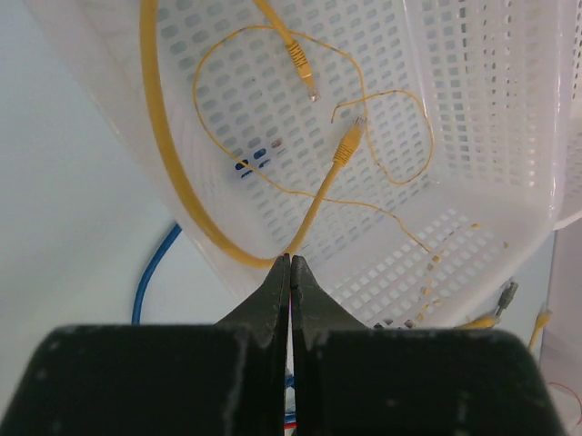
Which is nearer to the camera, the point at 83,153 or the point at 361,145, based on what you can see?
the point at 83,153

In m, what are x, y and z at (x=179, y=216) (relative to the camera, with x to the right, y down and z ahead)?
(-0.048, -0.002, 0.149)

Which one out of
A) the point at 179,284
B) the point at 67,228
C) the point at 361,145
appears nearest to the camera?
the point at 67,228

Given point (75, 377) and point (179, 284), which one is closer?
point (75, 377)

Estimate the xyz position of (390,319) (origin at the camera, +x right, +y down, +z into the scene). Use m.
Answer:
(0.081, 0.083, 0.298)

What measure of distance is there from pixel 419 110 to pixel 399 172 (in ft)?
0.191

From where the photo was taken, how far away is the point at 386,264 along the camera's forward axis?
0.332 m

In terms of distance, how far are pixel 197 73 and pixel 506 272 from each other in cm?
28.9

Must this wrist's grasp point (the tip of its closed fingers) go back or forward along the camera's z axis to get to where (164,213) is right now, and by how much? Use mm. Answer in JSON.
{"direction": "forward", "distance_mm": 108}

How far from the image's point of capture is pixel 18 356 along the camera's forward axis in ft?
0.815

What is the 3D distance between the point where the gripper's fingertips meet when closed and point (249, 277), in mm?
42

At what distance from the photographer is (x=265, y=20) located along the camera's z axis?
9.10 inches

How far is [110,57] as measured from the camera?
121 mm

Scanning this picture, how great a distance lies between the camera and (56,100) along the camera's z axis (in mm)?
204

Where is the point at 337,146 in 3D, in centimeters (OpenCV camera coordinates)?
(3.6, -6.1, 29.2)

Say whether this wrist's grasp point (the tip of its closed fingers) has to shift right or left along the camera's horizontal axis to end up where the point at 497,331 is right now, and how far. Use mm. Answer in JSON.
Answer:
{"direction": "right", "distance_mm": 22}

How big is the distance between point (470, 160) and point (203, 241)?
0.275 metres

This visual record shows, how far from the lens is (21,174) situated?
0.209m

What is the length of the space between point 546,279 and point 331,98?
1.759ft

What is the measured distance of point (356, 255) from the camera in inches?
13.43

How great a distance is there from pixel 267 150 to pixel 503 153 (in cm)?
20.2

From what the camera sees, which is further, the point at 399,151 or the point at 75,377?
the point at 399,151

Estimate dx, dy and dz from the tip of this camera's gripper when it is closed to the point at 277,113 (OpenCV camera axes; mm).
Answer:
(-10, -96, 111)

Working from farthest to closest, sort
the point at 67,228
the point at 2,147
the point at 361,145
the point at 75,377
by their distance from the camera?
the point at 361,145 → the point at 67,228 → the point at 2,147 → the point at 75,377

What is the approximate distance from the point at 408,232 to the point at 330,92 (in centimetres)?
15.6

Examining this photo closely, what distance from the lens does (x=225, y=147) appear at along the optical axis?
25.2cm

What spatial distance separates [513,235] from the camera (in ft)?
1.025
